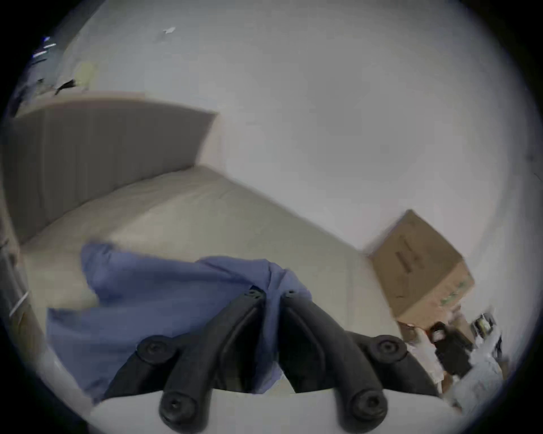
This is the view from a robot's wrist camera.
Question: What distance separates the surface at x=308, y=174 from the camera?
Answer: 38.0 inches.

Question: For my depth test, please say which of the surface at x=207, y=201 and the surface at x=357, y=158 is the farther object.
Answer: The surface at x=357, y=158.

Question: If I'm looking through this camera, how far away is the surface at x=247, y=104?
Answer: 33.3 inches.

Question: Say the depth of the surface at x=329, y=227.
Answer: 42.5 inches.

